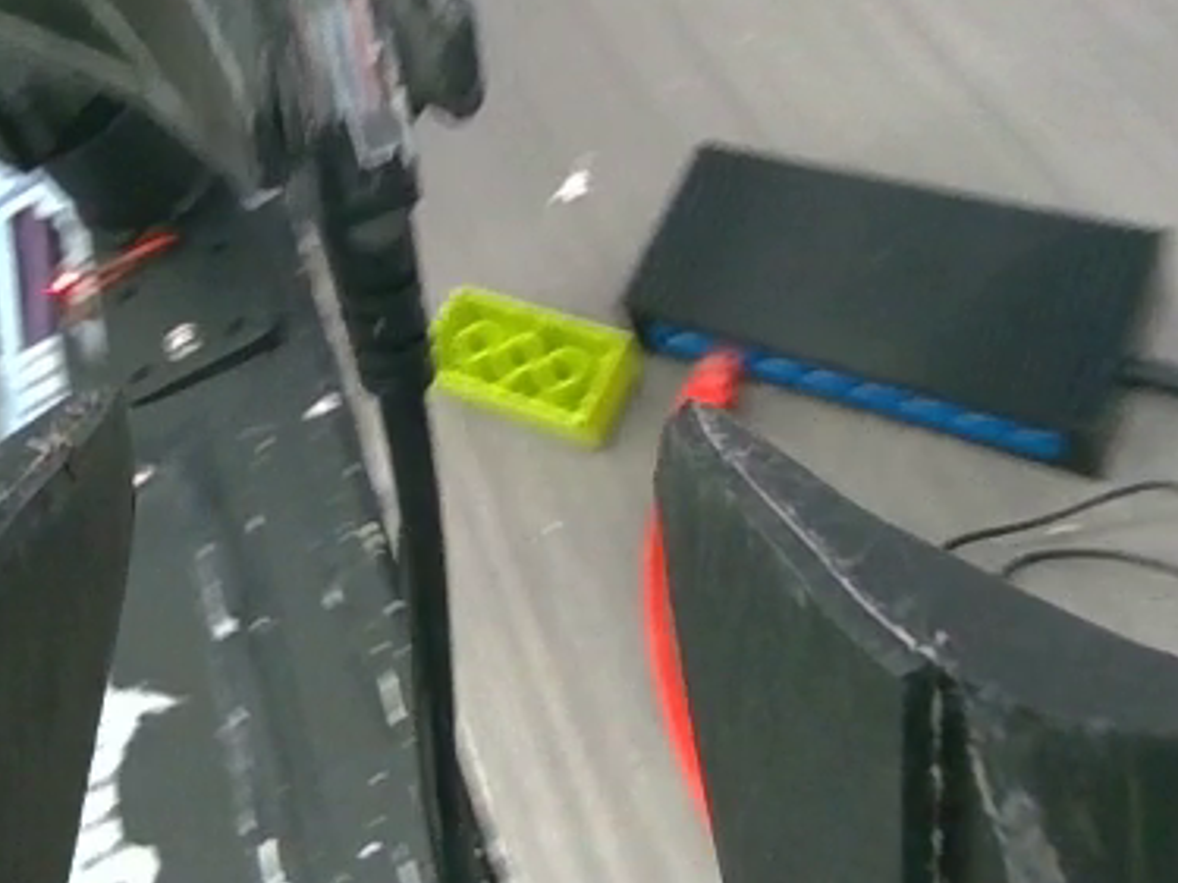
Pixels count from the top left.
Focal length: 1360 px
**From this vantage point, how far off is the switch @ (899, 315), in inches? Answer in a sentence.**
Seen from the camera, the switch @ (899, 315) lies at a depth of 14.9 in.

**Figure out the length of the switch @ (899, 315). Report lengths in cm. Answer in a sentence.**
Along its longest axis, the switch @ (899, 315) measures 13.8 cm.

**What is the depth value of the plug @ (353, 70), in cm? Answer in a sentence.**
The camera sees the plug @ (353, 70) at a depth of 12.5 cm.

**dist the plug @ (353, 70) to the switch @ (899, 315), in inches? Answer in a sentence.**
The estimated distance from the switch @ (899, 315) to the plug @ (353, 70) is 11.5 in.

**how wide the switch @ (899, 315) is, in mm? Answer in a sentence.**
The width of the switch @ (899, 315) is 68 mm.

